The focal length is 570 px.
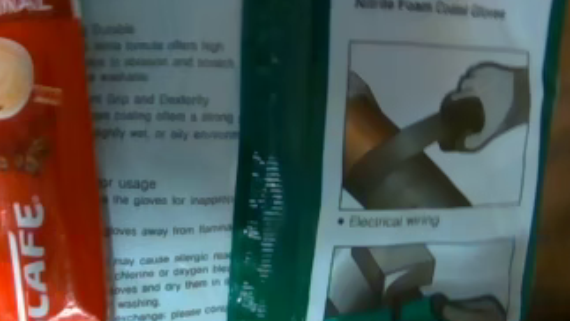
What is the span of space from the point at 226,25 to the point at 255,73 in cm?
1.2

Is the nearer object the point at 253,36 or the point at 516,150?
the point at 253,36

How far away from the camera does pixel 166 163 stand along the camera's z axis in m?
0.12

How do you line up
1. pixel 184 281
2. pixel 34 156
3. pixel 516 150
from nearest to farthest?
pixel 34 156 → pixel 184 281 → pixel 516 150

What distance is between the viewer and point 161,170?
0.12 metres

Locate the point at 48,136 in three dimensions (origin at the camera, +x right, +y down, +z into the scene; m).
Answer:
(-0.047, -0.005, 0.109)

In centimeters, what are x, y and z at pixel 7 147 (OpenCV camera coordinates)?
(-5.6, -0.3, 10.8)

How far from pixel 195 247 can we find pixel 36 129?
0.146 ft

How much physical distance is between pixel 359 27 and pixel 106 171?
64 mm

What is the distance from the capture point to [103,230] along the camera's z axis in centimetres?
12.0

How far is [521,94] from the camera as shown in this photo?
0.15 m

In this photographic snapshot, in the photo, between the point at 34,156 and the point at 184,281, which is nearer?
the point at 34,156

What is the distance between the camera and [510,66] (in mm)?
147

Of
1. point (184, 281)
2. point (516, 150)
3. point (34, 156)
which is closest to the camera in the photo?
point (34, 156)

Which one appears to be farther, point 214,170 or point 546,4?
point 546,4

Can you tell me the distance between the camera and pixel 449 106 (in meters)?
0.14

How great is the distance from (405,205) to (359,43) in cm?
4.0

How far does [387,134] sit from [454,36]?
0.089ft

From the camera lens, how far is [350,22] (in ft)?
0.43

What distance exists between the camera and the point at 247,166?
13.0 centimetres

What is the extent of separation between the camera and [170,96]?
122 millimetres

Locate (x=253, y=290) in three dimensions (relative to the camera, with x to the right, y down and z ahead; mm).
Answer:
(-8, 31, 135)
